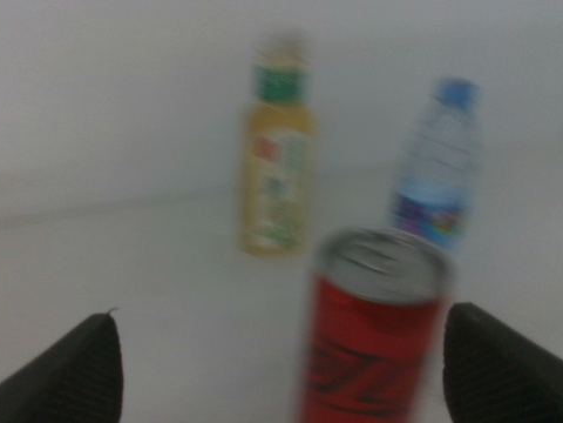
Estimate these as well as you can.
If the image were flipped left-to-right, on which side of the bottle at (278, 142) would the can at (382, 281) be, right or left?
A. right
B. left
B. left
Which way should I slide the crop box to centre the can at (382, 281), right or left?
A. left
B. right
B. right
With one ping from a sonar on the camera, would it pick up the echo off the can at (382, 281) after the one off the bottle at (278, 142)?
A. no
B. yes
A. no
If a background remover erased everything farther away than the nearer of the bottle at (278, 142) and the can at (382, 281), would the bottle at (278, 142) survive?
A. no
B. yes
A. no
